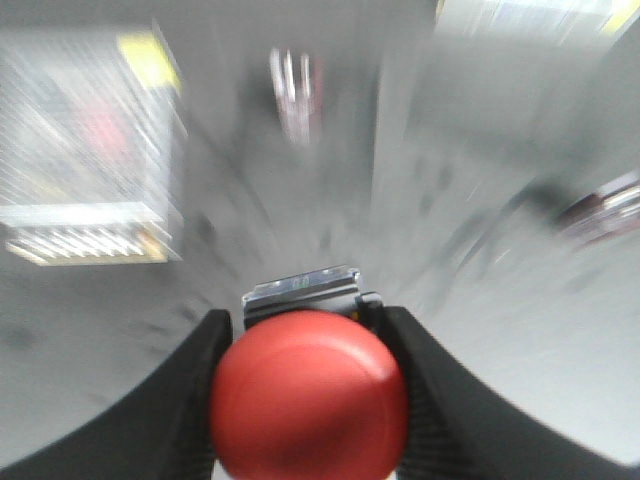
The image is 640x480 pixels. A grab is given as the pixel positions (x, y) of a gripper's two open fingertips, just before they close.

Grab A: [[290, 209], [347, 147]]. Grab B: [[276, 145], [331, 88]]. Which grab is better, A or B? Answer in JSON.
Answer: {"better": "B", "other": "misses"}

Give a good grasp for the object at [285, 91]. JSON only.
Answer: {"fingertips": [[261, 114], [329, 95]]}

